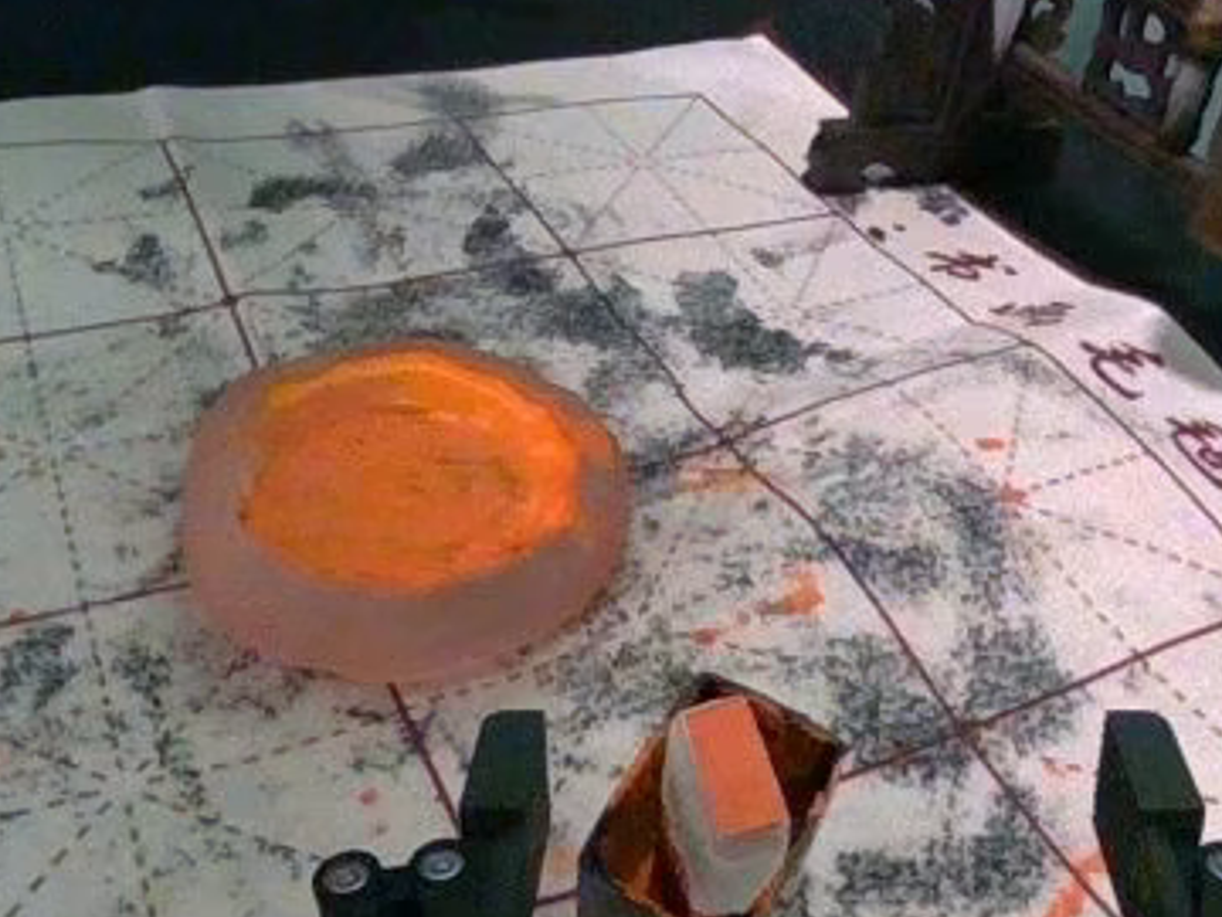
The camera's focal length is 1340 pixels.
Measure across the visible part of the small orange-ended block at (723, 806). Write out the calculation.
Physical size ≈ 2.7 cm
Edge pixels: (693, 706), (752, 901)
Size in pixels = √((752 - 693)² + (901 - 706)²) = 204 px
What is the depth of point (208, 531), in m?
0.267
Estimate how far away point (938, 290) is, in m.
0.415
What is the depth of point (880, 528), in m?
0.308
